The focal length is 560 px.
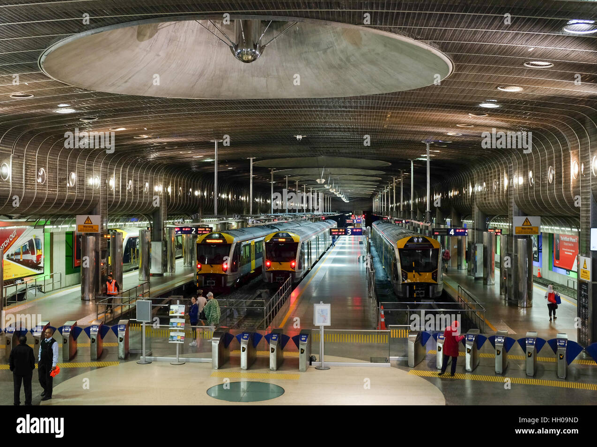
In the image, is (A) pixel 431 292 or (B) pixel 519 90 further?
(A) pixel 431 292

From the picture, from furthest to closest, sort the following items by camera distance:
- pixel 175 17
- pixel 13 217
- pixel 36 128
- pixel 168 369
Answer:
pixel 13 217
pixel 36 128
pixel 168 369
pixel 175 17

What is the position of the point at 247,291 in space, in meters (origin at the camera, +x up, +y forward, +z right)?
(-3.34, 27.42, -2.48)

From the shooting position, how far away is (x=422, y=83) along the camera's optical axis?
12342 millimetres

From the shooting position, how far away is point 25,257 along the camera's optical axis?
2209cm

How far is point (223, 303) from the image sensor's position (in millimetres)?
16230

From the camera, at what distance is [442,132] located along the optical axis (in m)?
19.2

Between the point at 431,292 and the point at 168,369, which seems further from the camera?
the point at 431,292

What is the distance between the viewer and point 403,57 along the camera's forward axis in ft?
39.2

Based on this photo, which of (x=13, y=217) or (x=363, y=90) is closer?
(x=363, y=90)

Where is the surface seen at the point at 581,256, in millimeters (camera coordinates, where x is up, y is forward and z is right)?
(-878, 14899, 7522)

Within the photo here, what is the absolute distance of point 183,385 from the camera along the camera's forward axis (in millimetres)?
10823

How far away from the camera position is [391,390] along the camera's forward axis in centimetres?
1051

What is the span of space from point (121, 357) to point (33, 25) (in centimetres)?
786

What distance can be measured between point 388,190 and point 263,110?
159ft

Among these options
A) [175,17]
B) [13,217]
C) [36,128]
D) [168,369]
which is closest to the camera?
[175,17]

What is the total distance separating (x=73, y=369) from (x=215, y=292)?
482 inches

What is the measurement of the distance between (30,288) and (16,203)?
21.2 ft

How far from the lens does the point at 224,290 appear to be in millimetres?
24181

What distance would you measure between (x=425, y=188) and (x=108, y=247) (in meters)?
30.0

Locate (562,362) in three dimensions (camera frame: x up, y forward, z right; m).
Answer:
(-2.90, 11.69, 5.51)

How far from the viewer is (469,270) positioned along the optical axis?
106 feet
